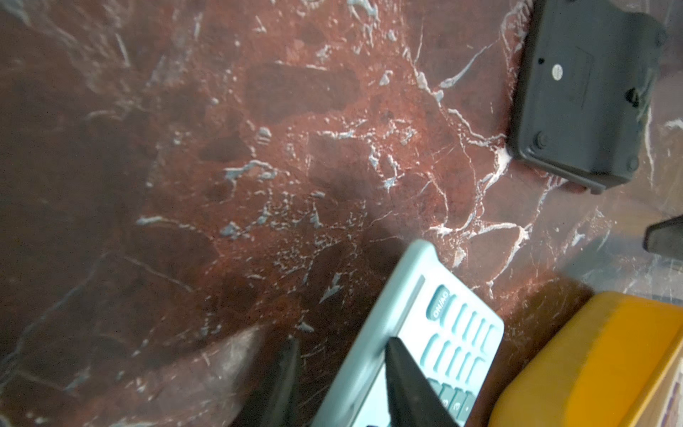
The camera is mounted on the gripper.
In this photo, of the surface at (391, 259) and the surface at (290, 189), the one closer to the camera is the surface at (290, 189).
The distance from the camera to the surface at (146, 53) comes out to 0.082 m.
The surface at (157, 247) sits 0.090 m from the camera.
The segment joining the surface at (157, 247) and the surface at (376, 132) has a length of 0.107 m.
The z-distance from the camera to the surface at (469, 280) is 0.169 m.
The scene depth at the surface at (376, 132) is 0.124 m.
